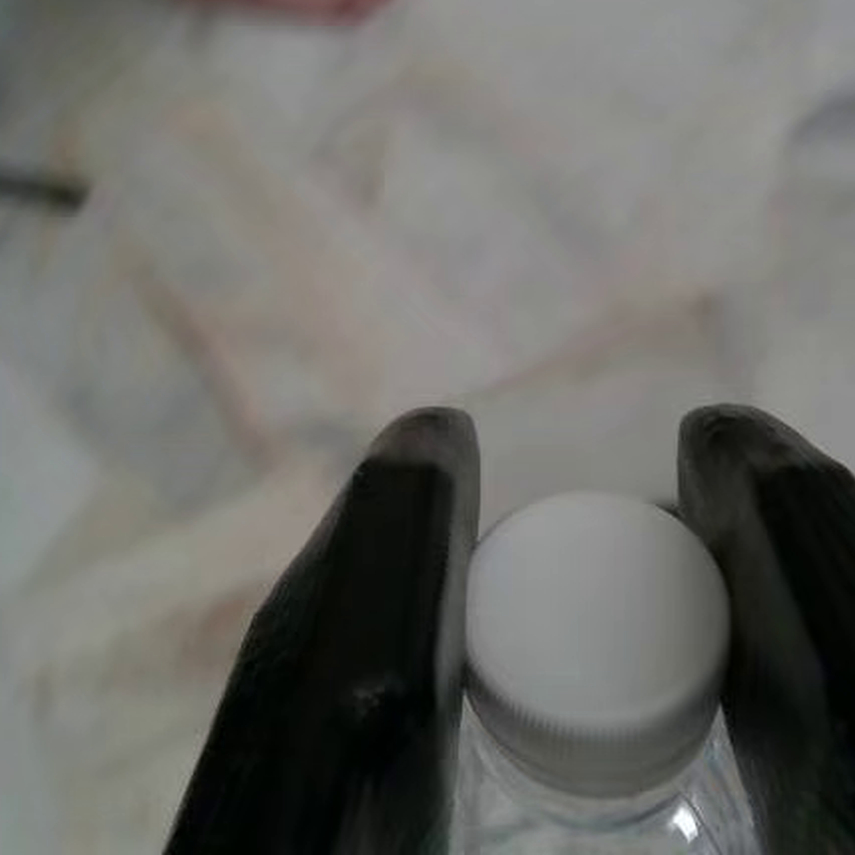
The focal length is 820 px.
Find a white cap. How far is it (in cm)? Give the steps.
Position in the image: (598, 604)
Edge pixels: (596, 493), (596, 796)
Size in the image = 796 - 493 = 303 px
Physical size: about 3.0 cm
Depth = focal length * physical size / size in the image = 820 * 3.0 / 303 = 8.1 cm
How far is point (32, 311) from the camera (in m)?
0.820
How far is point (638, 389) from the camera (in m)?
0.642
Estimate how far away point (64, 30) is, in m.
0.836
